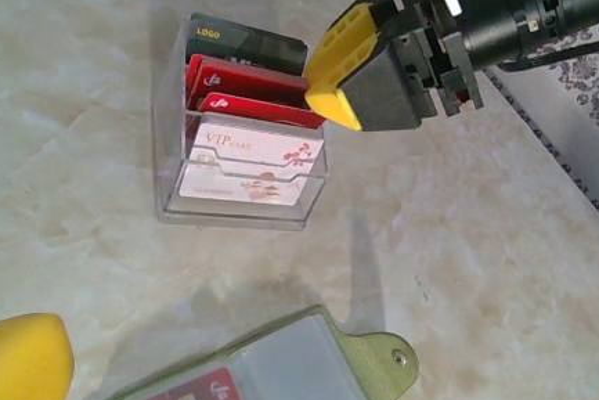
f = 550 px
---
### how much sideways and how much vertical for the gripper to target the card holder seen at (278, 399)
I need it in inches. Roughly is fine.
1 in to the left and 7 in down.

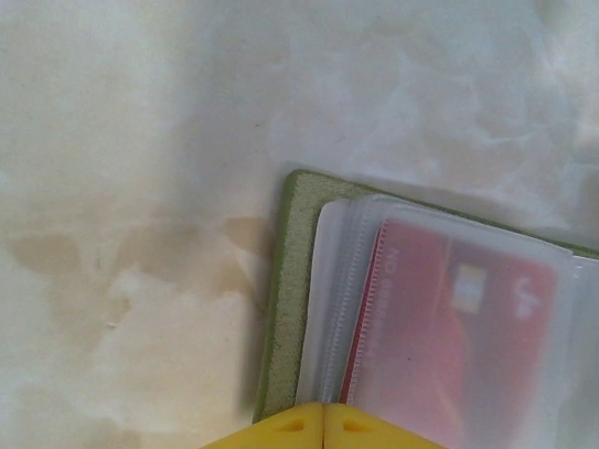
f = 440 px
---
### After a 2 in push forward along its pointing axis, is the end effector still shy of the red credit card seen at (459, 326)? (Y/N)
N.

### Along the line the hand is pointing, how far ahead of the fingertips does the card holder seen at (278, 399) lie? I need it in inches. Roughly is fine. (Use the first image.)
~6 in.

